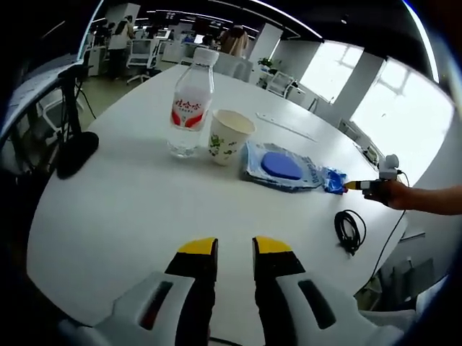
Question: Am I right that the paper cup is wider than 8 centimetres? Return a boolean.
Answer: false

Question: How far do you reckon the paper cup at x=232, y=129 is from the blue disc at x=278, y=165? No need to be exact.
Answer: 15 centimetres

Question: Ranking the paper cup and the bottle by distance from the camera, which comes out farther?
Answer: the paper cup

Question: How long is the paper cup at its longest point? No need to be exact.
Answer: 9 centimetres

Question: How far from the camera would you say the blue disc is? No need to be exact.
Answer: 31 centimetres

